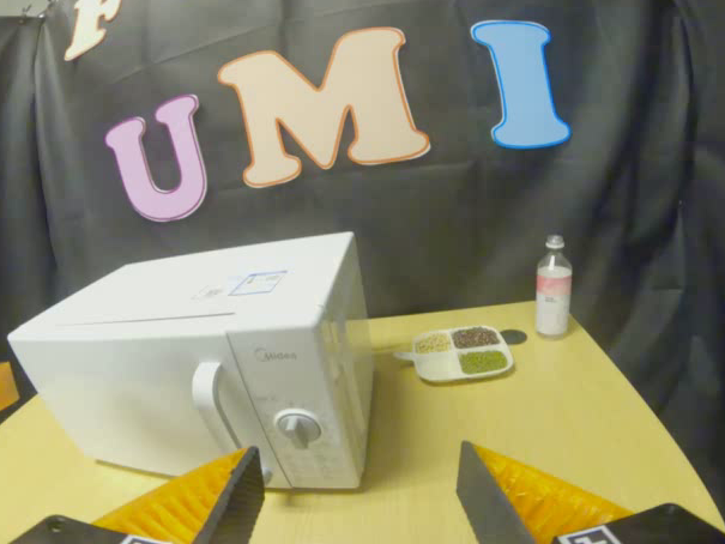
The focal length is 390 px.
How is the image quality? The image is evenly lit but a little soft and blurry.
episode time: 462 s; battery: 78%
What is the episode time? 462 s
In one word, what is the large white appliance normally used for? Heating
Along the viewing direction, how far away is the spot at pixel (361, 366) (cm)? Number only. 46.2
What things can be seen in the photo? Microwave, divided plate, bottle, table, letters, gripper fingers
